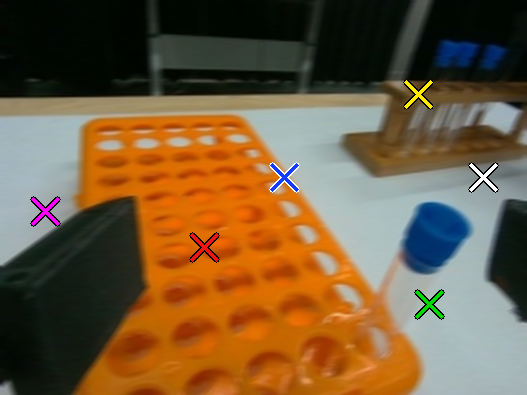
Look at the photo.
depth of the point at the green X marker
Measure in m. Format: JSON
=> {"estimate_m": 0.228}
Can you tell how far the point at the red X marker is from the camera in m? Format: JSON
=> {"estimate_m": 0.179}
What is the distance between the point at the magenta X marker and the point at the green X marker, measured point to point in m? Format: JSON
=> {"estimate_m": 0.269}
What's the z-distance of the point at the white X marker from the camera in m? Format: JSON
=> {"estimate_m": 0.380}
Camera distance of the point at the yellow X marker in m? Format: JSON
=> {"estimate_m": 0.306}
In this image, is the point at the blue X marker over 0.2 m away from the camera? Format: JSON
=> {"estimate": true}
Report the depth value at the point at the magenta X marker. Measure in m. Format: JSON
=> {"estimate_m": 0.257}
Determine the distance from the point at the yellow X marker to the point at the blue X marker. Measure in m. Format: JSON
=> {"estimate_m": 0.159}
